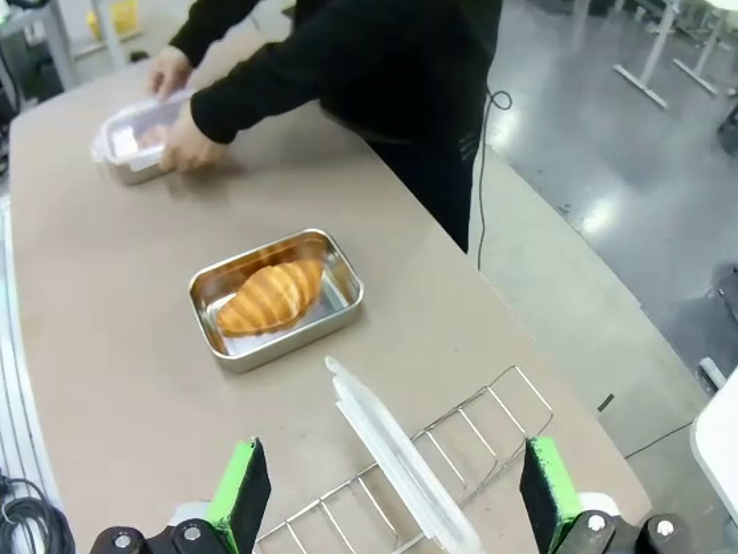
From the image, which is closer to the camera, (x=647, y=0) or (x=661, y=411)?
(x=661, y=411)

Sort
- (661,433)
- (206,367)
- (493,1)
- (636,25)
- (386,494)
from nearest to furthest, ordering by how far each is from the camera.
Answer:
(386,494)
(206,367)
(493,1)
(661,433)
(636,25)

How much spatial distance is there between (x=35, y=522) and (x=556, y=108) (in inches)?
110.35

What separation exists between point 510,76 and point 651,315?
1.657m

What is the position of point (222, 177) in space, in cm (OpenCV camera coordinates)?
(-22.6, -15.6, 71.1)

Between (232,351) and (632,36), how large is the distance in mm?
4228

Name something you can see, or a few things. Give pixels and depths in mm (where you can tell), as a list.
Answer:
- wire rack (337, 516)
- uncovered container (290, 342): 524 mm

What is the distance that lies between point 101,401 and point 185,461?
0.437 ft

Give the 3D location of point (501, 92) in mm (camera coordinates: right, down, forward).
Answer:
(741, -1042, 2507)

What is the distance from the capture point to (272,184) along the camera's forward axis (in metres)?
0.706

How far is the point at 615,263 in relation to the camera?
1.835 meters

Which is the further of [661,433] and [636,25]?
[636,25]

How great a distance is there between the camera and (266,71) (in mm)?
575

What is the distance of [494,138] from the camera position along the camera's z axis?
224.1cm

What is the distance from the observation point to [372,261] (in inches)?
24.93

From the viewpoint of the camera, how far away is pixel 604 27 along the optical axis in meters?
3.328

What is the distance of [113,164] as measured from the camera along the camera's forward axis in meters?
0.661

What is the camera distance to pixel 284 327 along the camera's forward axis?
0.566m
